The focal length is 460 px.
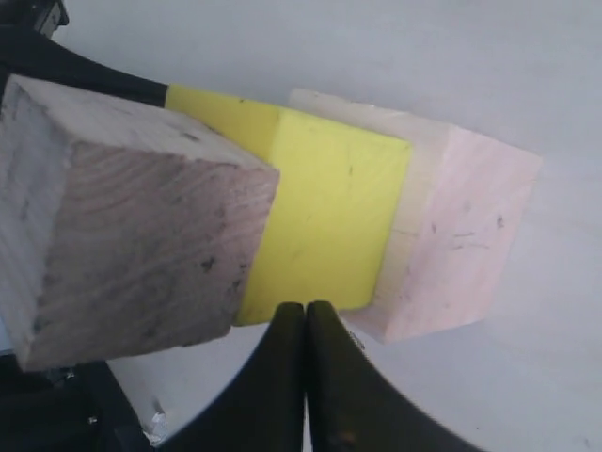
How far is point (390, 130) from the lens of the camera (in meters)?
0.163

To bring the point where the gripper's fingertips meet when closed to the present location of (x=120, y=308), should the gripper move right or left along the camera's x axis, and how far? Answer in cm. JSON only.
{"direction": "left", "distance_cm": 4.0}

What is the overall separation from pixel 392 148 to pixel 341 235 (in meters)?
0.033

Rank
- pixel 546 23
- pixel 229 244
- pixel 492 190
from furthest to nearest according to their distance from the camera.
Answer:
pixel 546 23
pixel 492 190
pixel 229 244

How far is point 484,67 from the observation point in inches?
8.75

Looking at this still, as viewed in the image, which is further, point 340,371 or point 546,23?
point 546,23

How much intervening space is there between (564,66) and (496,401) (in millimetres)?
149

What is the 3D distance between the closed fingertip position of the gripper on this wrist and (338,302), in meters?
0.033

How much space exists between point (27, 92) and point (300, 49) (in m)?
0.239

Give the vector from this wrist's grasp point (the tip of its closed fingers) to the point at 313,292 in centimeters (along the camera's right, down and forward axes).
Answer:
(0.3, -0.8, 2.1)

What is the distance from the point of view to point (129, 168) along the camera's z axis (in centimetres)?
9.3

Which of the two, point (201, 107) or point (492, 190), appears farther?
point (492, 190)

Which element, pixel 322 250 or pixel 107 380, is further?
pixel 107 380

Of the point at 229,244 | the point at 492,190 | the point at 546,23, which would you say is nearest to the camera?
the point at 229,244

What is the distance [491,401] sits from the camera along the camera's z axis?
0.694ft

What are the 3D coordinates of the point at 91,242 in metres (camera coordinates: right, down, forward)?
(-0.041, 0.007, 0.093)

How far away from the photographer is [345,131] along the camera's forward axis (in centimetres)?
13.4

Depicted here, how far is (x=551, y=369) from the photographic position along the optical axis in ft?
0.638

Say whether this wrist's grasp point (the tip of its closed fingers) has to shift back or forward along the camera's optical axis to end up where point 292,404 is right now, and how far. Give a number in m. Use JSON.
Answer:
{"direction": "back", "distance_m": 0.048}

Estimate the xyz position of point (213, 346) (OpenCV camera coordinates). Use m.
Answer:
(-0.069, 0.111, 0.373)

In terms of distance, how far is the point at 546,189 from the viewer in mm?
200

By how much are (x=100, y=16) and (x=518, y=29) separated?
1.749ft

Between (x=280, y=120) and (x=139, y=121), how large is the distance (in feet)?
0.114

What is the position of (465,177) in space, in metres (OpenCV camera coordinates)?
(0.058, -0.010, 0.162)

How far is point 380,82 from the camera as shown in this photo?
26.6 centimetres

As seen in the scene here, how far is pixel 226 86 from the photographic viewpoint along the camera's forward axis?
14.92 inches

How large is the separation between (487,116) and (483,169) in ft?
0.204
